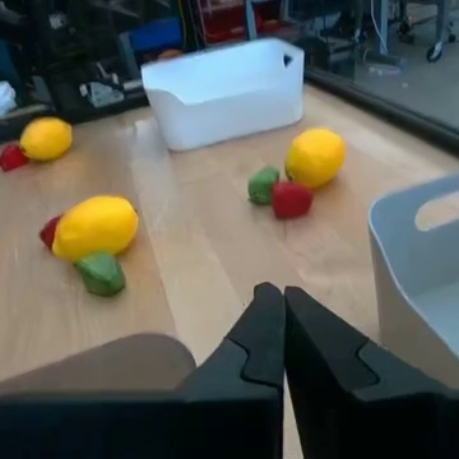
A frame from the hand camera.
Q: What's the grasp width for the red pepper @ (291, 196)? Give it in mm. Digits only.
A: 33
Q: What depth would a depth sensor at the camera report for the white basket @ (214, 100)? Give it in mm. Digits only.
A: 478
